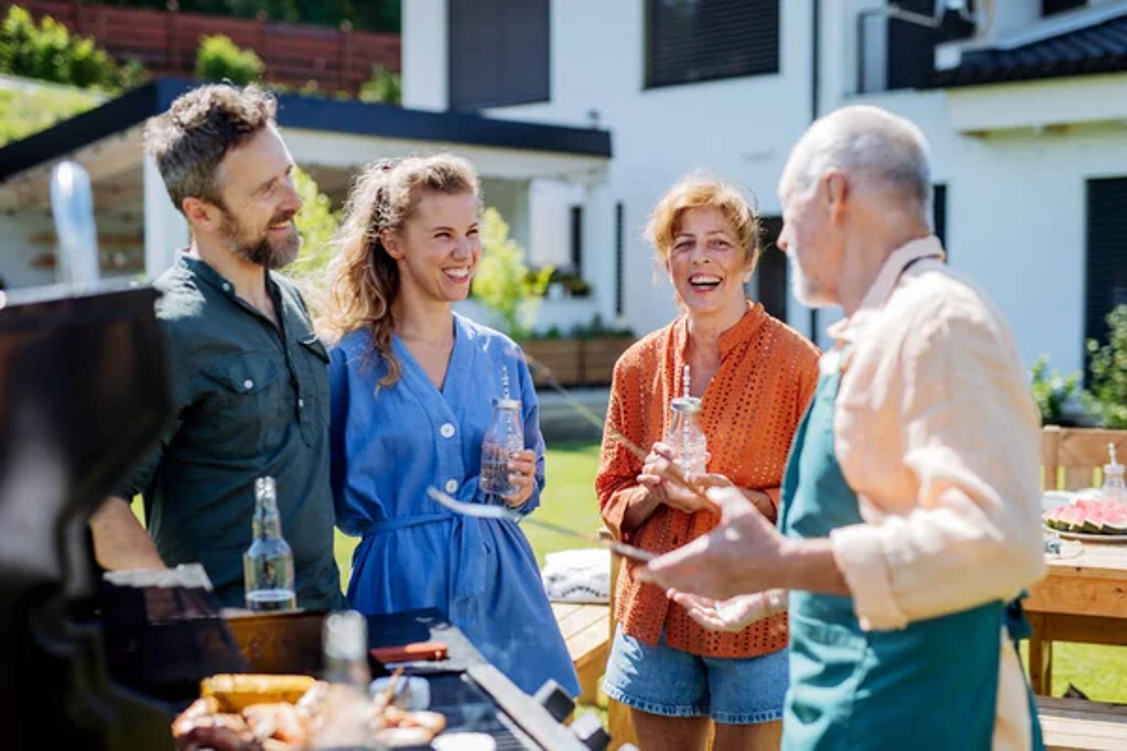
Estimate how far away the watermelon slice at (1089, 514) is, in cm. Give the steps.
Endpoints: (1089, 499), (1089, 533)
Actual size ≈ 12.6 cm
Size in pixels = 533 − 499 = 34 px
Focal length ≈ 1240 px
Distance = focal length × actual size ÷ size in pixels = 1240 × 12.6 ÷ 34 = 459.5 cm
